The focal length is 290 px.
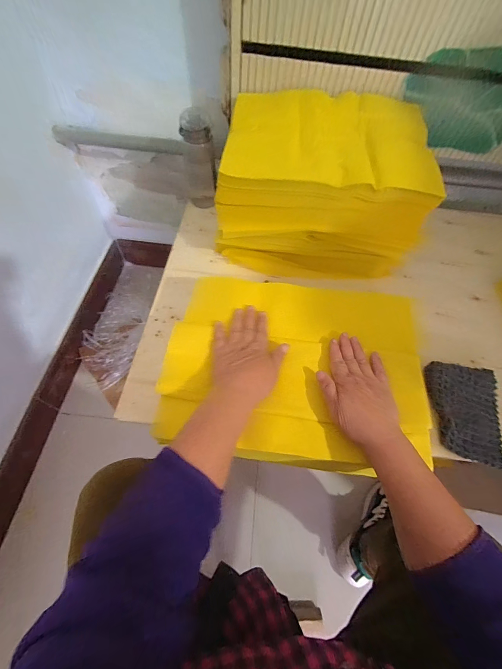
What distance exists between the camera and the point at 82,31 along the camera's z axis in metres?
0.619

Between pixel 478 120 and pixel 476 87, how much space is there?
2.74 inches

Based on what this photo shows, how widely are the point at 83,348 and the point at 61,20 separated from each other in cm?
79.9

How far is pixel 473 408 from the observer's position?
470 mm

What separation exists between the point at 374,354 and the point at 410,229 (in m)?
0.259

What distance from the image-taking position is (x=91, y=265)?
94.2cm

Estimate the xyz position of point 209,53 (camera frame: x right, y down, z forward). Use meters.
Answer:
(-0.089, -0.604, 0.612)

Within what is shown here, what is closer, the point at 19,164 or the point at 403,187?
the point at 403,187

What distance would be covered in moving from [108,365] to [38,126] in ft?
2.119

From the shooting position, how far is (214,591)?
1.209 feet

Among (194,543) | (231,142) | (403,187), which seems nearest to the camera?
(194,543)

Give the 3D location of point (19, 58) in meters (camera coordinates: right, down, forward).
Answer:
(-0.508, -0.605, 0.626)

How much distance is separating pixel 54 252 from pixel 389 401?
89.1 centimetres

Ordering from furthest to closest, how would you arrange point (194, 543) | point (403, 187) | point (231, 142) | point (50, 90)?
point (50, 90) > point (231, 142) > point (403, 187) > point (194, 543)

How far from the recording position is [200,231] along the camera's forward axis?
2.187 ft

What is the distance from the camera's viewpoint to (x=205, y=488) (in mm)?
267

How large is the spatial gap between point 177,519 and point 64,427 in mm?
796

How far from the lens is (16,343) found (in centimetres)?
70.0

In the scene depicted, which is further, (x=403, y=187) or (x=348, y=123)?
(x=348, y=123)

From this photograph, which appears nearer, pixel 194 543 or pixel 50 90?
pixel 194 543

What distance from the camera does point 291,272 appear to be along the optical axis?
0.604m

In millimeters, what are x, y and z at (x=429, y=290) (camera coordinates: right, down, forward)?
(384, -95, 613)

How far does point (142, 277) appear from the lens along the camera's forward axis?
1.102 metres
